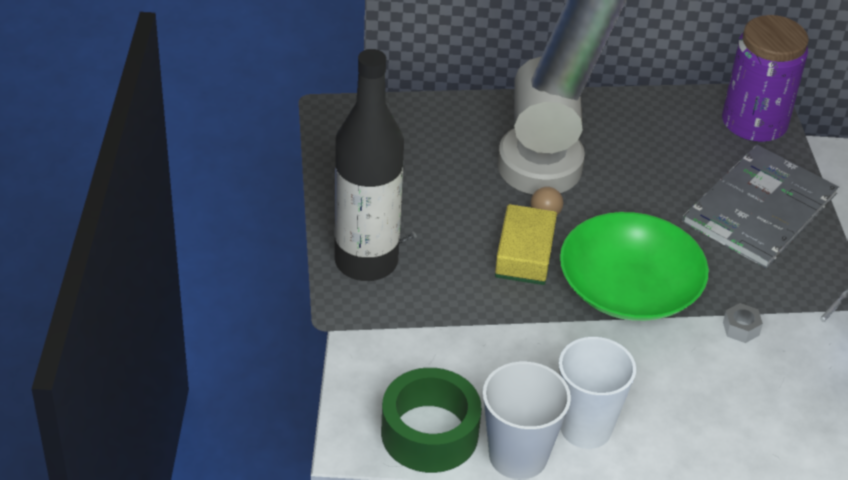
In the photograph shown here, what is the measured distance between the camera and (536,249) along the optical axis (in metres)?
1.886

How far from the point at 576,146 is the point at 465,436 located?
0.498 meters

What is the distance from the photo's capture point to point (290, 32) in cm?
321.8

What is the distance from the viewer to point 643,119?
2.120m

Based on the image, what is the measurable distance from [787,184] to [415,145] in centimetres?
47.1

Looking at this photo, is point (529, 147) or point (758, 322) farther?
point (529, 147)

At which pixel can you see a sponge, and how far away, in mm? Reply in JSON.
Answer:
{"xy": [525, 244], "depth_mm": 1891}

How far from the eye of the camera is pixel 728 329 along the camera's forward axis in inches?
72.53

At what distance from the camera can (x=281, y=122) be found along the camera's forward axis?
302.1 centimetres

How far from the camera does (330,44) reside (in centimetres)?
319.6

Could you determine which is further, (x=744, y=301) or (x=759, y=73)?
(x=759, y=73)

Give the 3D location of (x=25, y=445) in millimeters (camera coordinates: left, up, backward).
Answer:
(607, -313, -2458)

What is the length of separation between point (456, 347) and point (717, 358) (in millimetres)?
296

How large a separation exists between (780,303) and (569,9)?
1.391 feet

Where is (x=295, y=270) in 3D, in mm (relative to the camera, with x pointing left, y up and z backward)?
(219, -52, -2748)

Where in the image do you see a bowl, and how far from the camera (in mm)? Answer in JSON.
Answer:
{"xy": [634, 266], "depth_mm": 1919}

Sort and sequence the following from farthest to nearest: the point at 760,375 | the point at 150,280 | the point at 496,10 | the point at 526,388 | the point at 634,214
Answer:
the point at 496,10
the point at 150,280
the point at 634,214
the point at 760,375
the point at 526,388

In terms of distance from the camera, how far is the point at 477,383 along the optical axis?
70.23 inches

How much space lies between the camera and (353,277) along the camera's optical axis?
188.7 cm
